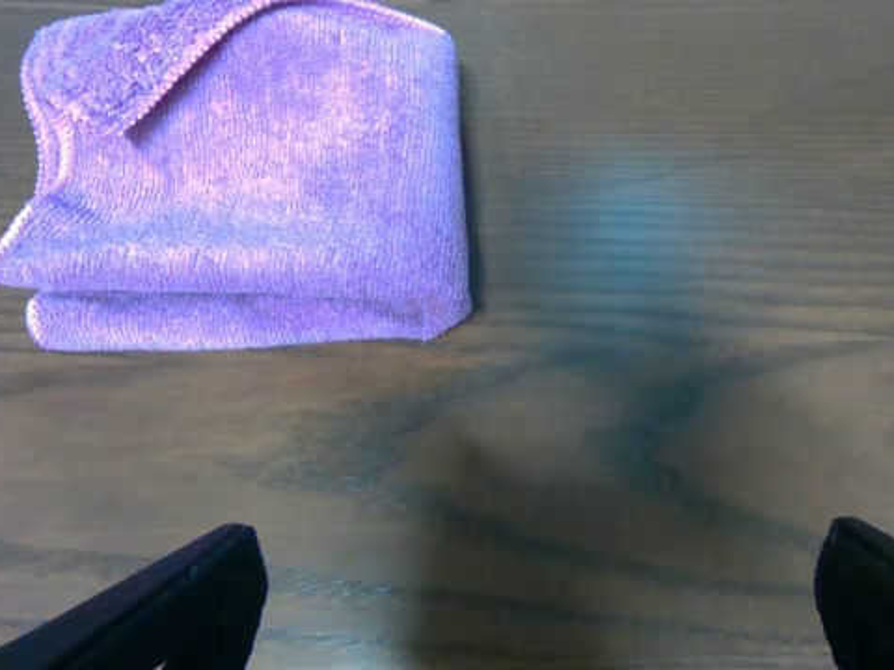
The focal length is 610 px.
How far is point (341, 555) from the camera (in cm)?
18.7
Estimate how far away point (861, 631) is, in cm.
8.3
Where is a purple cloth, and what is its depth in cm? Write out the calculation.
Location: (237, 222)
Edge pixels: (38, 176), (461, 171)
Size in pixels = √((461 - 38)² + (176 - 171)²) = 423 px
Actual size ≈ 14.6 cm
Distance from the camera = focal length × actual size / size in pixels = 610 × 14.6 / 423 = 21.1 cm
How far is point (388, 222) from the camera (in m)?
0.194
